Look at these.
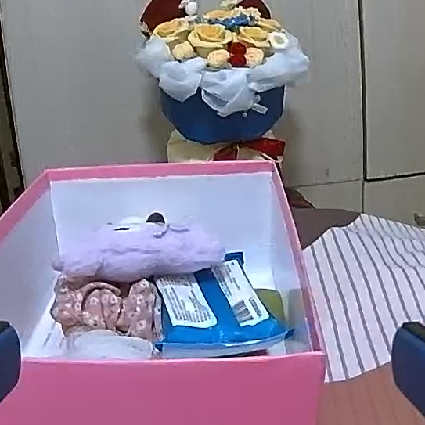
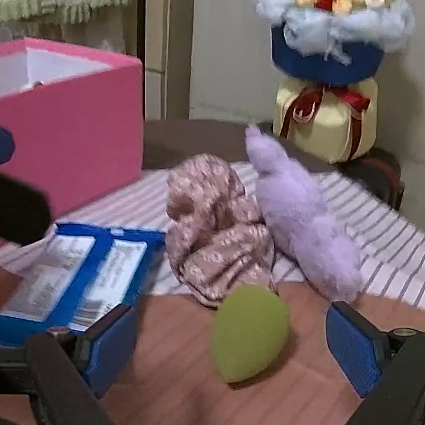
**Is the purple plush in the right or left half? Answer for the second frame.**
right

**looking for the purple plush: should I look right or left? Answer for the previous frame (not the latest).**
left

